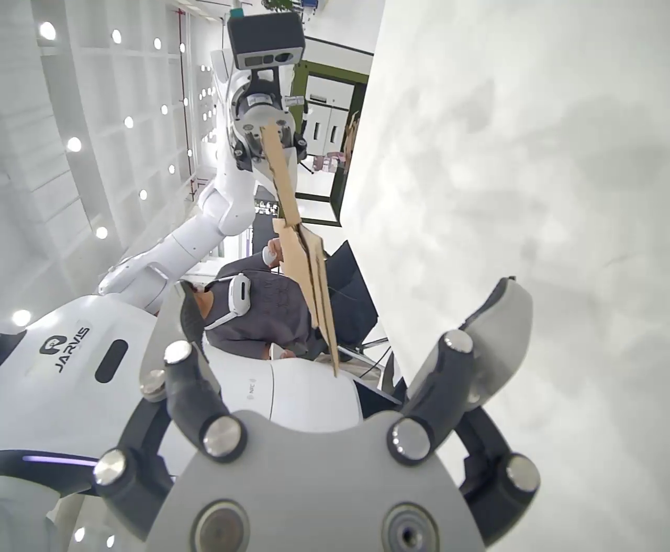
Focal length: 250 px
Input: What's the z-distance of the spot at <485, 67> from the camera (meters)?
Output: Approx. 0.251 metres
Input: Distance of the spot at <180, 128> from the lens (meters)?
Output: Approx. 6.295 metres
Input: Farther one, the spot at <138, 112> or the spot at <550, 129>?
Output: The spot at <138, 112>
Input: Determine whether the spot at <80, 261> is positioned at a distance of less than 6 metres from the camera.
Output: Yes
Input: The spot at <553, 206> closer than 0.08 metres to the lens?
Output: No
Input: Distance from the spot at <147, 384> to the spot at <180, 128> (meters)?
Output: Approx. 8.041 metres
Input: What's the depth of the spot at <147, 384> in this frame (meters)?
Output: Approx. 0.075 metres
